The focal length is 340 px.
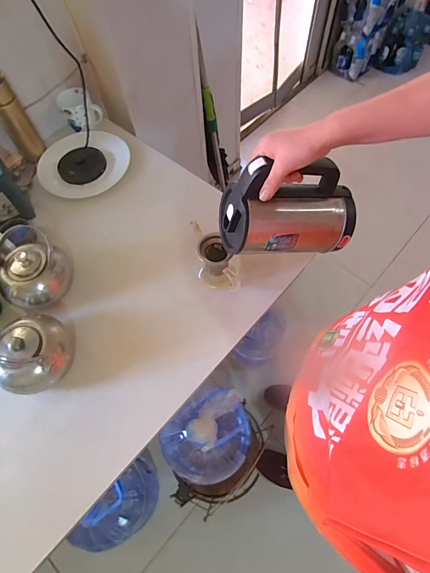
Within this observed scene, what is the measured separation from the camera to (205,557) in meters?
1.27

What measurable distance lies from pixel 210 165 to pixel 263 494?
52.65 inches

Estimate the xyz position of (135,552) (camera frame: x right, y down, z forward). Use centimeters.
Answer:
(-27.2, 90.5, 115.5)

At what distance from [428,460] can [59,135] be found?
3.520 ft

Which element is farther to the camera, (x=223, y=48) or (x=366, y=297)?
(x=366, y=297)

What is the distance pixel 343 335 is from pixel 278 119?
2.00m

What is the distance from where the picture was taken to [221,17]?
1248 millimetres

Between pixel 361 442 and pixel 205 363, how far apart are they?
1.400 ft

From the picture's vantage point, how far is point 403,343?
278 mm

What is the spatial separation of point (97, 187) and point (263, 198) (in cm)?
49.8

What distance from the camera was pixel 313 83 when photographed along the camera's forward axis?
2.27 metres

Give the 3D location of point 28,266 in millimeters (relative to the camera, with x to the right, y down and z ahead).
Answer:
(-365, -38, 663)

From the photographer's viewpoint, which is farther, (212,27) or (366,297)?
(366,297)

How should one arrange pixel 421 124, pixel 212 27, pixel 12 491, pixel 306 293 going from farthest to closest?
pixel 306 293 > pixel 212 27 > pixel 12 491 > pixel 421 124

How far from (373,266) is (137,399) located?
1388mm

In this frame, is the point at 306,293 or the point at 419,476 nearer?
the point at 419,476

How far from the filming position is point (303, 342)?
1414 millimetres

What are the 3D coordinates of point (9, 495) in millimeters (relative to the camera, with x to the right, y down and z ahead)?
(-391, 397, 646)

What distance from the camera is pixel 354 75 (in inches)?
88.87

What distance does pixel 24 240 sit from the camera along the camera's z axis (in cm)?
74.8

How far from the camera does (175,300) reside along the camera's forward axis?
2.360 ft

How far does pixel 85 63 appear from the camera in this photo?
0.92 metres

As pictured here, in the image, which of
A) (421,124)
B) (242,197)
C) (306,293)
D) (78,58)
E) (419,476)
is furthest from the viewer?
(306,293)
